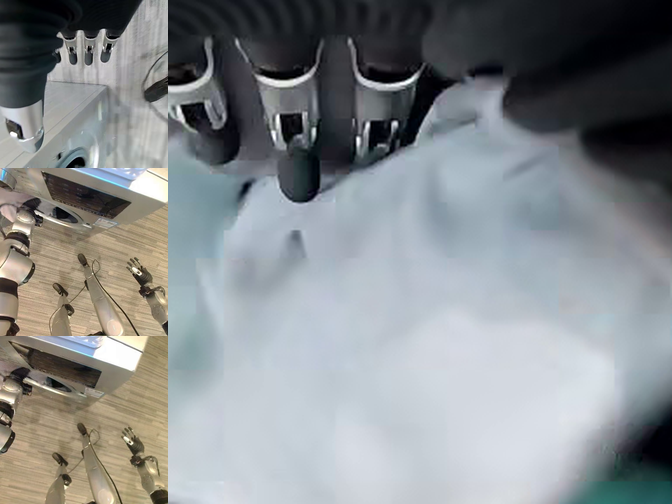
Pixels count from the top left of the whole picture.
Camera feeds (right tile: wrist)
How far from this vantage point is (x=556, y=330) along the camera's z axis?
0.305ft

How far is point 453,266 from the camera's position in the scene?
102mm

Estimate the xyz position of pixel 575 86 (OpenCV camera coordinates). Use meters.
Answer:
(0.015, -0.016, 0.057)

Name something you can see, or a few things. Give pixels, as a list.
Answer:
- pale white cloth (439,389)

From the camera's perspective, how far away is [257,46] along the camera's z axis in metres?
0.07

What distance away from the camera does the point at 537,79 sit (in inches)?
2.29

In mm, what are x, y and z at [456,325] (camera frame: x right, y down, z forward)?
(7, 14, 103)

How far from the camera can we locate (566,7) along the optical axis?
0.166 feet

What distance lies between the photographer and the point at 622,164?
64 mm

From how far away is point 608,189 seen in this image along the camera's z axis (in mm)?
79

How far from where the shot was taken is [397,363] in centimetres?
10.8
